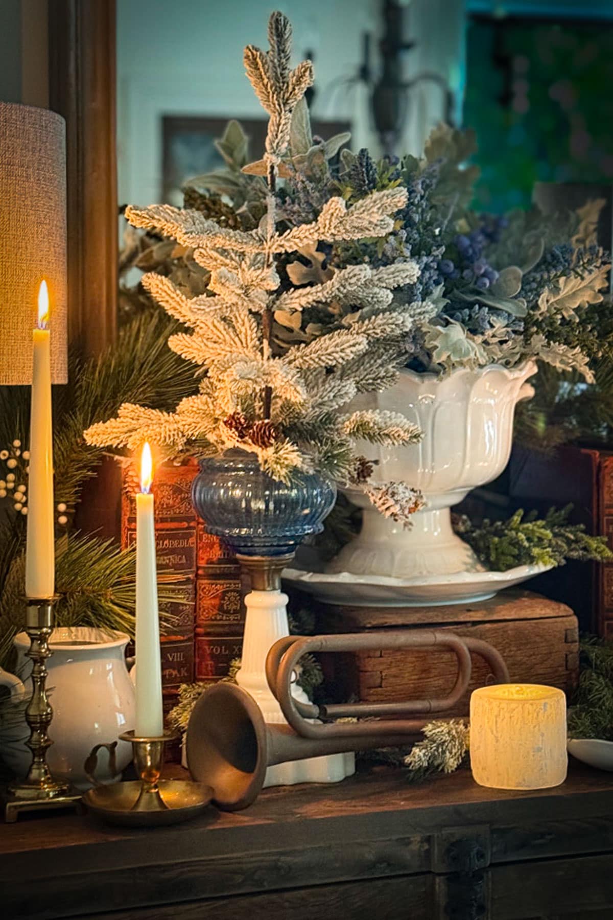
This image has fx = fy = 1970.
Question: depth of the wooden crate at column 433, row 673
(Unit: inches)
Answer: 79.1

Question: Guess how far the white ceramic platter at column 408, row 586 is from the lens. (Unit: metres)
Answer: 2.043

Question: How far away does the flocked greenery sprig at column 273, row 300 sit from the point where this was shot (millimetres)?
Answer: 1878

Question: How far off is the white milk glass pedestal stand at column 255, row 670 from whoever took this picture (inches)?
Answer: 75.5

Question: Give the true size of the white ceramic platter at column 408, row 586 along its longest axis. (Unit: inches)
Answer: 10.9

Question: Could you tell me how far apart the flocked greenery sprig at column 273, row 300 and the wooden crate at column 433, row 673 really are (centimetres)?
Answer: 42.5

